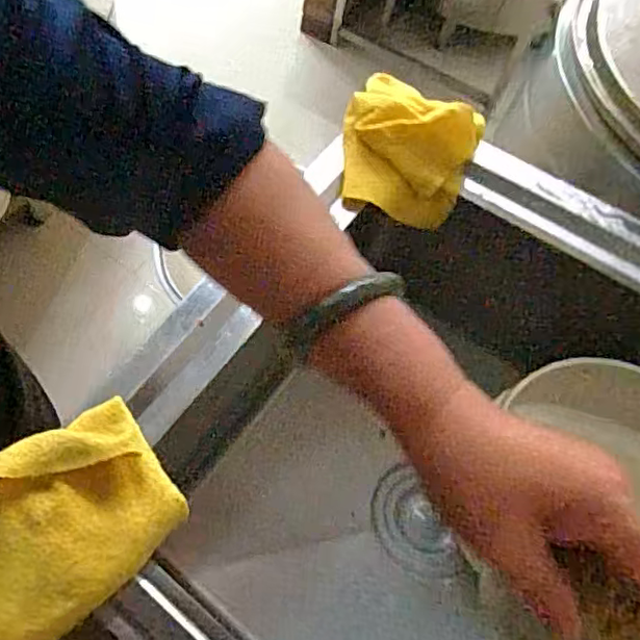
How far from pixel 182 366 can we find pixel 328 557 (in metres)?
0.290

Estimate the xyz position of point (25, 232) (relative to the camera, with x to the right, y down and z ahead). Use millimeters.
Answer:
(-715, -210, 1342)

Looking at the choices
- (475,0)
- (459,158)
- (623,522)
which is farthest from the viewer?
(475,0)

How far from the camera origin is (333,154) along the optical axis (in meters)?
0.652

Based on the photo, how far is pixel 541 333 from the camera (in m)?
0.683

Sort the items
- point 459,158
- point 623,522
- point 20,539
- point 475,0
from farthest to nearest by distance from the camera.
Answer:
point 475,0 > point 459,158 > point 20,539 > point 623,522

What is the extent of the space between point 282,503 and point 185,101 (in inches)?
19.76

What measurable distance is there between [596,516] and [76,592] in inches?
12.66

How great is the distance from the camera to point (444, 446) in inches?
11.35

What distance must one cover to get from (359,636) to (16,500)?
1.274ft

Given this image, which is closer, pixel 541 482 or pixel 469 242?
pixel 541 482

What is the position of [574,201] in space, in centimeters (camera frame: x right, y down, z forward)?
(25.0, -12.4, 66.3)

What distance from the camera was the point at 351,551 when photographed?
26.79 inches

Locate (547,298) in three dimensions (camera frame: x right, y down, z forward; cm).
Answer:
(22.5, -2.6, 67.4)

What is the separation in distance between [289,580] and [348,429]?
0.168m

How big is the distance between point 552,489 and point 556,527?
1.7 centimetres

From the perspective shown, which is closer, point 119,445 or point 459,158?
point 119,445

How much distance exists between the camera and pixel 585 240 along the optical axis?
65.5 cm

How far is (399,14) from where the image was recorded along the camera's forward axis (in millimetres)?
1957

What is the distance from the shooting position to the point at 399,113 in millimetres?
628

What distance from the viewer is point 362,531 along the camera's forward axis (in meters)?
0.689

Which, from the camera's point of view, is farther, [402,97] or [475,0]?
[475,0]

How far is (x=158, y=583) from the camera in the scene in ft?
1.446
